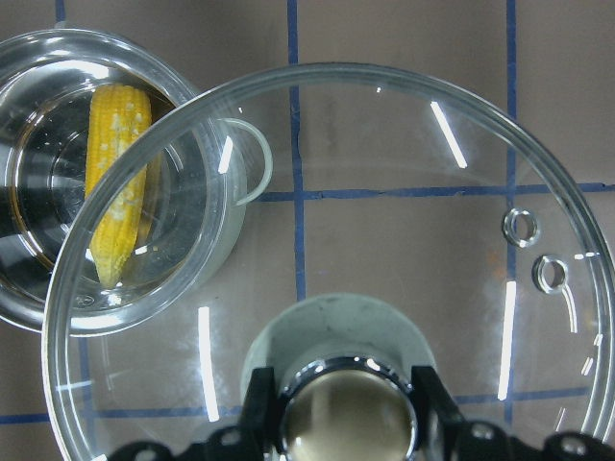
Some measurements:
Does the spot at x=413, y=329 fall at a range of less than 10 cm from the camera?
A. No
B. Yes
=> A. No
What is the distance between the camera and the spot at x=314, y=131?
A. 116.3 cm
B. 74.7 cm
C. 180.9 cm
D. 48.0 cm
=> D. 48.0 cm
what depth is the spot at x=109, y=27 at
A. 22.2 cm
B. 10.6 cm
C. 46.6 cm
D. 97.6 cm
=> C. 46.6 cm
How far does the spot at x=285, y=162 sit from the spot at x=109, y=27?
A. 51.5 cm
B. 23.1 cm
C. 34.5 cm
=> B. 23.1 cm
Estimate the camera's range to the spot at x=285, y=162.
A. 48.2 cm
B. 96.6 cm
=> A. 48.2 cm
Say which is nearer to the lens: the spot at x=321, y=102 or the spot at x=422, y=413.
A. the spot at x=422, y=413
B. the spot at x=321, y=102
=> A. the spot at x=422, y=413
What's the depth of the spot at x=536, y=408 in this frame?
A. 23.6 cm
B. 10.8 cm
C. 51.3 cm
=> C. 51.3 cm
